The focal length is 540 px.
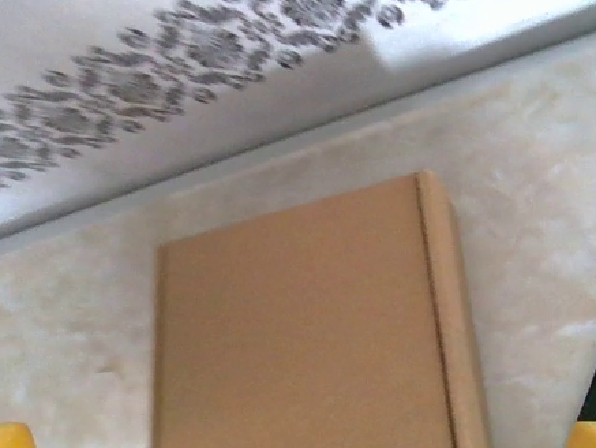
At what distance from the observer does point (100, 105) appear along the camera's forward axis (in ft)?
1.079

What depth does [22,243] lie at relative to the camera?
1.479ft

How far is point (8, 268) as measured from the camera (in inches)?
17.60

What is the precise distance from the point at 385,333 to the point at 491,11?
17.2 cm

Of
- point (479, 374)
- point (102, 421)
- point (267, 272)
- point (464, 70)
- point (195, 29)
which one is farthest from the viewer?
point (102, 421)

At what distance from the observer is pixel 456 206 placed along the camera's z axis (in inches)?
10.66

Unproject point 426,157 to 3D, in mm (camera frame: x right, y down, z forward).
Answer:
(68, -35, 287)

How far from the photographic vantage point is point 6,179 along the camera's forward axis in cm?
40.5

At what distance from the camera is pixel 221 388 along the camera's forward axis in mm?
245

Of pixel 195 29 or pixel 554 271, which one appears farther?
pixel 195 29

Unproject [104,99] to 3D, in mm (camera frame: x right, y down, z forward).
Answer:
(-116, -75, 323)

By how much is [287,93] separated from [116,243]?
0.168 m

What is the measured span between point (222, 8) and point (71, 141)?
0.161 meters

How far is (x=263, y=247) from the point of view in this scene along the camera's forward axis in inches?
10.12

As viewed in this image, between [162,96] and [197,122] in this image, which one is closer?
[162,96]

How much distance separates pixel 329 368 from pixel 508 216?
11.4cm

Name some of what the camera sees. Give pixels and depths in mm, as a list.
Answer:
- box (304, 379): 226 mm

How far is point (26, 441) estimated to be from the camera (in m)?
0.089
